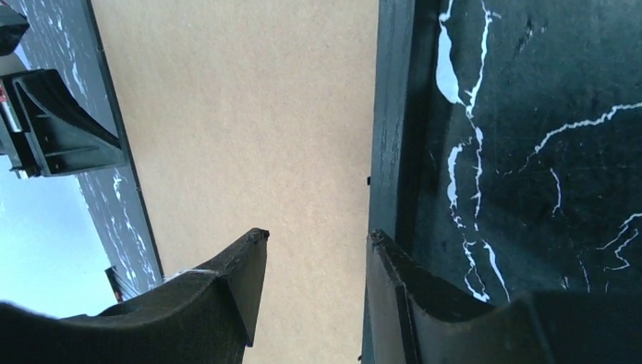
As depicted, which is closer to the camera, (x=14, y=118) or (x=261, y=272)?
(x=261, y=272)

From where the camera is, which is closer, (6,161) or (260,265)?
(260,265)

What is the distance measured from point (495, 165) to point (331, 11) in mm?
91

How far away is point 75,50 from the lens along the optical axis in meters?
0.461

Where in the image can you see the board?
(247, 103)

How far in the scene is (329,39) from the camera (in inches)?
6.79

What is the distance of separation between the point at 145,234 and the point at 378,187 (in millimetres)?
433

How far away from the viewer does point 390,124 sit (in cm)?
16.0

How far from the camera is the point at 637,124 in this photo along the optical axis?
108 millimetres

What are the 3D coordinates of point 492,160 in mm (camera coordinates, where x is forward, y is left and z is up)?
(143, -62, 8)

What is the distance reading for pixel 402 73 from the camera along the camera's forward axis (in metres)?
0.151

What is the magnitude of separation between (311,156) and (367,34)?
0.229 feet

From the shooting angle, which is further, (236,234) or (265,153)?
(236,234)

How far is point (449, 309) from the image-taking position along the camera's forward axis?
72 millimetres

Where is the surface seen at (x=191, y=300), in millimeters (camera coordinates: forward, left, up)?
(79, 25, -23)

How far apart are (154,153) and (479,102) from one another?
0.309 metres

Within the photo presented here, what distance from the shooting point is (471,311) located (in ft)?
0.237

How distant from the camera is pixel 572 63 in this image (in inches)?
4.51
